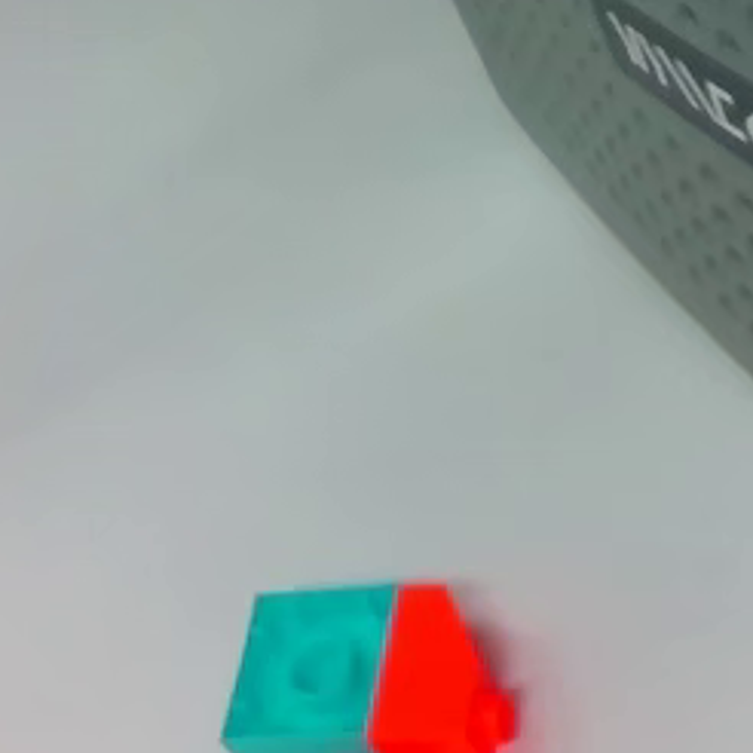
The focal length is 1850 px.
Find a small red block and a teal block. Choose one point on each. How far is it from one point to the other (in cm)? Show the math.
Small red block: at (442, 717), depth ≈ 32.1 cm
Teal block: at (313, 656), depth ≈ 34.5 cm
Gap in the image plane ≈ 2.5 cm
Depth gap = 34.5 - 32.1 = 2.4 cm
Straight-line distance = √(gap in the image plane² + depth gap²) = √(2.5² + 2.4²) = 3.5 cm
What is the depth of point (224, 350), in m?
0.42
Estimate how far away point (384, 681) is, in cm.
32.8
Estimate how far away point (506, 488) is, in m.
0.37
